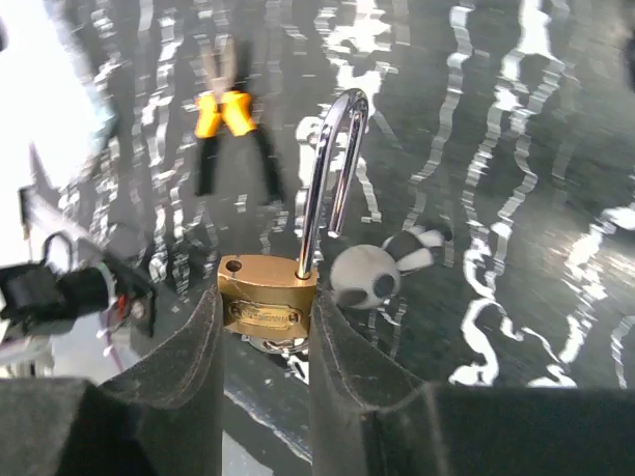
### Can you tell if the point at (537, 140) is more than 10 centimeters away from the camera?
Yes

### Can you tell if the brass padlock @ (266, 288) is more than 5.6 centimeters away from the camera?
Yes

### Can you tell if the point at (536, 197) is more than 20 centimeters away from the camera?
Yes

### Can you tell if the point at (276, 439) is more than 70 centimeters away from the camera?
No

